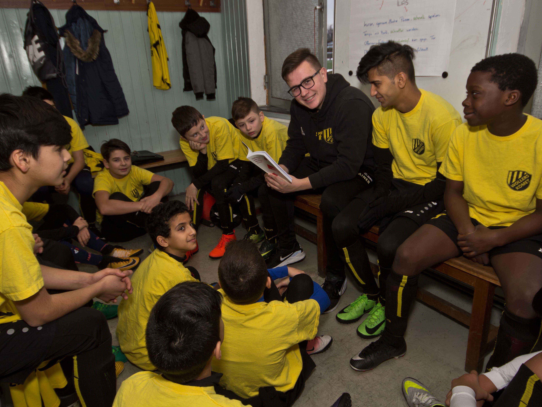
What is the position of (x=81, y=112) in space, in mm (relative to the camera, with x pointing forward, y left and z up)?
(3378, 1731, 834)

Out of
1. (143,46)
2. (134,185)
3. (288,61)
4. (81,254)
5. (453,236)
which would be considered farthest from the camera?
(143,46)

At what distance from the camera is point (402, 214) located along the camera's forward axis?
1.82 meters

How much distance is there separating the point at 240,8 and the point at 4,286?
11.6 ft

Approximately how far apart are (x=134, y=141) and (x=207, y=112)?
2.83 ft

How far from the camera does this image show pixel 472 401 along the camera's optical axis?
3.52 feet

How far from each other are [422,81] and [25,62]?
326 centimetres

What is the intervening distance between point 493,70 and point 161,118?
328 cm

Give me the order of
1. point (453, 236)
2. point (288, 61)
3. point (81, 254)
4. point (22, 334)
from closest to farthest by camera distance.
point (22, 334) < point (453, 236) < point (288, 61) < point (81, 254)

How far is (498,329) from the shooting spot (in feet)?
4.85

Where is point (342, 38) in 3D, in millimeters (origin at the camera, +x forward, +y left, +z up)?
(2854, -560, 1284)

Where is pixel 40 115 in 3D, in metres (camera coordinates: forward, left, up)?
(1.15, 0.72, 0.27)

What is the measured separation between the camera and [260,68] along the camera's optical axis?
156 inches

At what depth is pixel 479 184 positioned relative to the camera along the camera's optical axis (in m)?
1.59

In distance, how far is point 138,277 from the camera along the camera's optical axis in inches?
62.2

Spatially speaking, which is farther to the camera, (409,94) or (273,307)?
(409,94)

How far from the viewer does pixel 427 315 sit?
202 centimetres

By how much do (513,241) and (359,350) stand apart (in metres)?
0.84

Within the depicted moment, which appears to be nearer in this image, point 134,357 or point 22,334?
point 22,334

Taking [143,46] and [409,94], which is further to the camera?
[143,46]

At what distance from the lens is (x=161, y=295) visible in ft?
4.50

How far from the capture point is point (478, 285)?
1527 millimetres

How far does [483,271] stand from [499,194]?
12.9 inches
